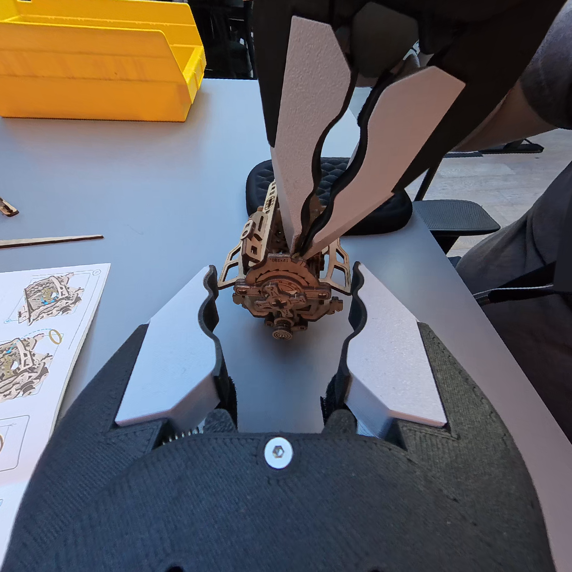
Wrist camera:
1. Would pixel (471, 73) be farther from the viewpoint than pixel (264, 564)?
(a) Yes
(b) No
a
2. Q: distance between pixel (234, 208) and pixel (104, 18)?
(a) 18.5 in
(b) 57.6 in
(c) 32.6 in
a
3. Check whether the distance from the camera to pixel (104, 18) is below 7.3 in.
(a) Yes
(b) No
b
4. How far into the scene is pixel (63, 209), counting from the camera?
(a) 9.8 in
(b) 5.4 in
a
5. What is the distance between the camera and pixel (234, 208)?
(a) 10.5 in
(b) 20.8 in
a
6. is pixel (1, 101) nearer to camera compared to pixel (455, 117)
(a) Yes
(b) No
b
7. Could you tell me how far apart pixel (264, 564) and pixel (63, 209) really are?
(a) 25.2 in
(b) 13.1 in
b
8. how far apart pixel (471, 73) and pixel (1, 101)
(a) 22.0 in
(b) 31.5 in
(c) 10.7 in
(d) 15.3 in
a
